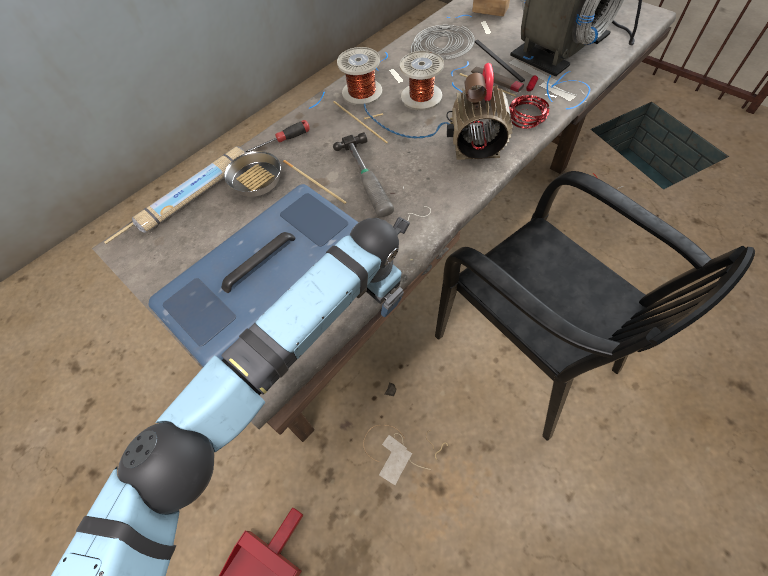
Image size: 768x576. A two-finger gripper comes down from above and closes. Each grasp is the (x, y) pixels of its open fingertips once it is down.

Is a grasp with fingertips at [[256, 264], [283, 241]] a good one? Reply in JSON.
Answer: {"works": false, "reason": "too_narrow"}

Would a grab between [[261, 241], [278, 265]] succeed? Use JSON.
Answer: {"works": true}

